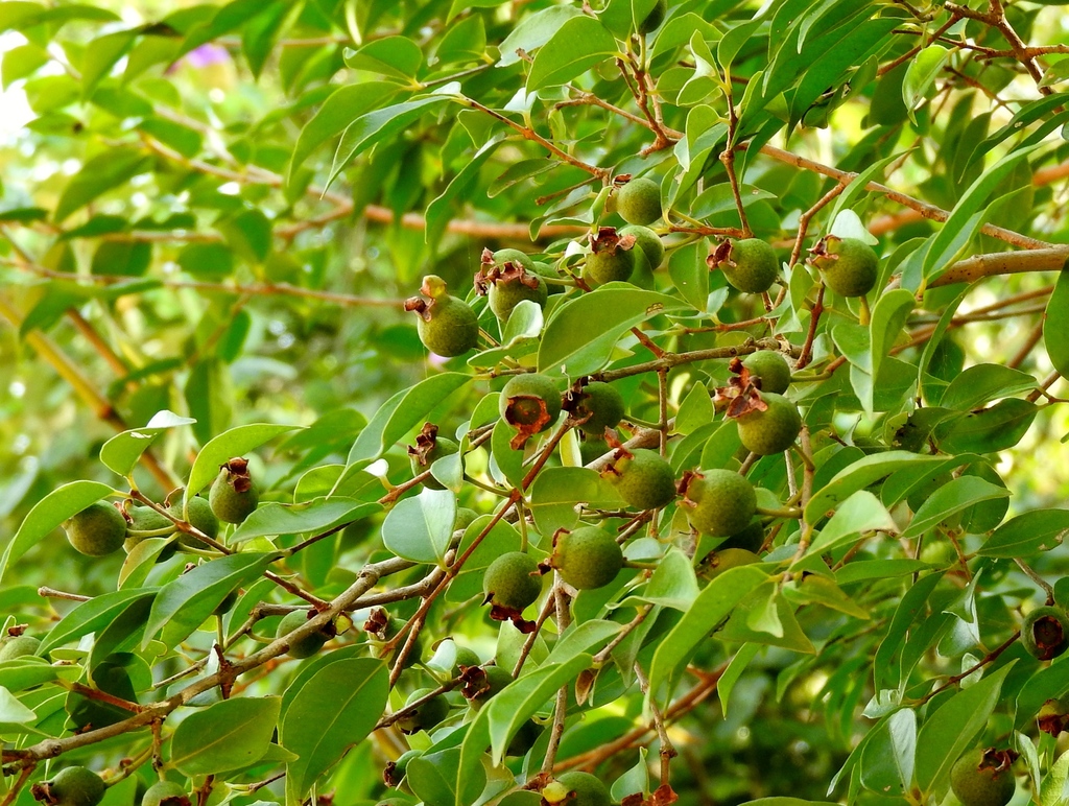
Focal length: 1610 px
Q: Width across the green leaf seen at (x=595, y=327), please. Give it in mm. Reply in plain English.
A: About 23 mm, judging by the image.
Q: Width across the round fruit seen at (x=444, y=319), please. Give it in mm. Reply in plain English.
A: About 21 mm, judging by the image.
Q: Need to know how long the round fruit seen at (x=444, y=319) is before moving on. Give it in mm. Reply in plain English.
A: I make the round fruit seen at (x=444, y=319) about 30 mm.
